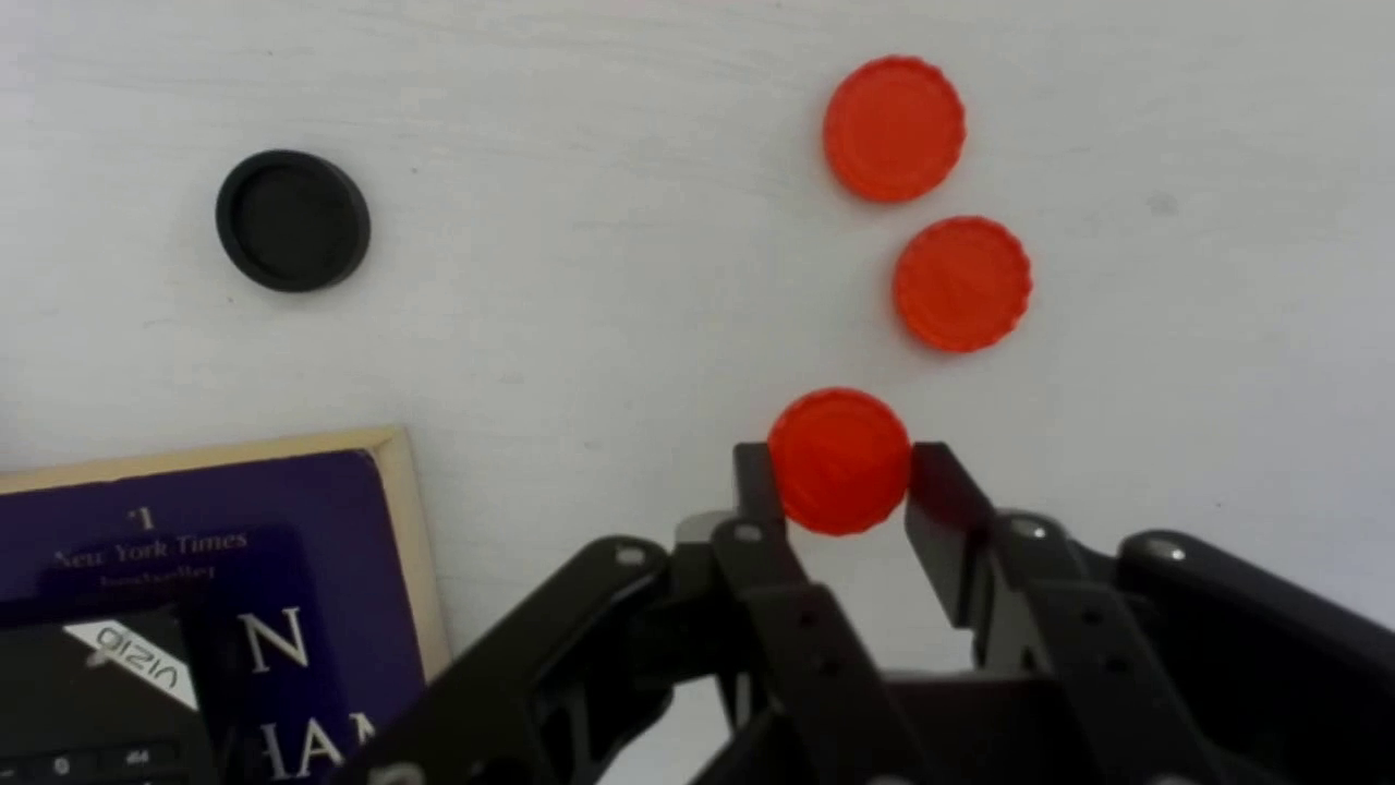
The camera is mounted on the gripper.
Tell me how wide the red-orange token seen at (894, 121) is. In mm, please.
Around 32 mm, I'd say.
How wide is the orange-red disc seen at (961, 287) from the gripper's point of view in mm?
32 mm
